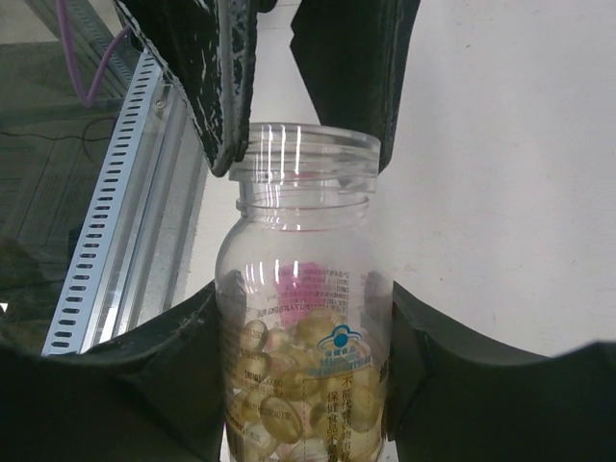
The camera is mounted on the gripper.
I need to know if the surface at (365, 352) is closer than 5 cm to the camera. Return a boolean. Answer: False
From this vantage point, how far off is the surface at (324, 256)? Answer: 8.7 cm
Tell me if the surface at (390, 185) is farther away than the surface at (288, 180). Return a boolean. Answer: True
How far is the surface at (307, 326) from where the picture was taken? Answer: 8.6 cm
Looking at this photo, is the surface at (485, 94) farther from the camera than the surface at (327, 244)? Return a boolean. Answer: True
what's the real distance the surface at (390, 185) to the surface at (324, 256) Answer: 28.4 cm
